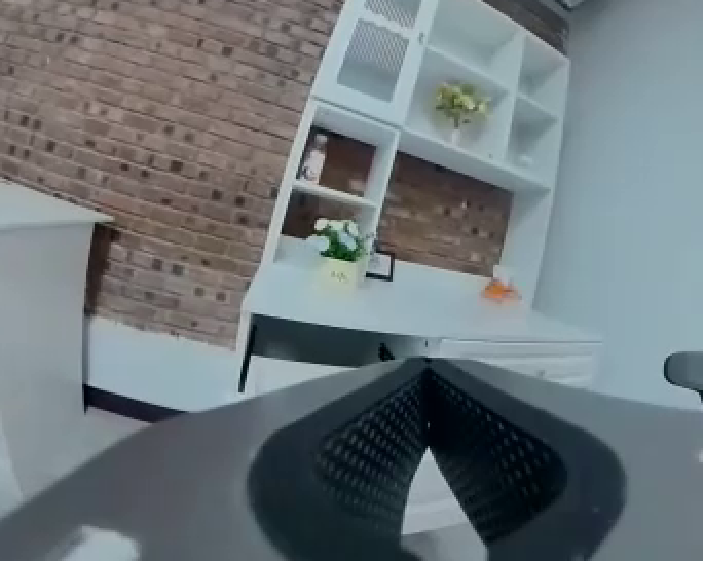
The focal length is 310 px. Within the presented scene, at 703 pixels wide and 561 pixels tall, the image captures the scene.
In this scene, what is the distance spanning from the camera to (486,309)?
997 mm

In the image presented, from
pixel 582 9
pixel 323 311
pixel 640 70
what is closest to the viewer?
pixel 323 311

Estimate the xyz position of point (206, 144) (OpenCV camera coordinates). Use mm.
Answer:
(-549, -466, 1056)

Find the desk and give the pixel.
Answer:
[389,301]

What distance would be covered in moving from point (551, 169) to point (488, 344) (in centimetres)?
86.9

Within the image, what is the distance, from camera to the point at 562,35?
1.235 meters

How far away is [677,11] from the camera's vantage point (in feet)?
1.837

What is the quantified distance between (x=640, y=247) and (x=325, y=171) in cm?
131.7

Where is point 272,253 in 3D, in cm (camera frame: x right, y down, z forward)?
(-22.2, -7.1, 88.7)

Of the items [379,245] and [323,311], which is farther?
[379,245]

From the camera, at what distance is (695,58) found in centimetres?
55.5

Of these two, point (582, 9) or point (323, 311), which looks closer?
point (323, 311)

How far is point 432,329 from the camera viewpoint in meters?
0.639

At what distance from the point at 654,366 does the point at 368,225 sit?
3.879 feet

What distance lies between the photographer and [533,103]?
94.6 centimetres

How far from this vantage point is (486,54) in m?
1.075

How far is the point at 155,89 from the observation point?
96.1 cm

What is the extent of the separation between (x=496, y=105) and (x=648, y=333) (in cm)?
110.6
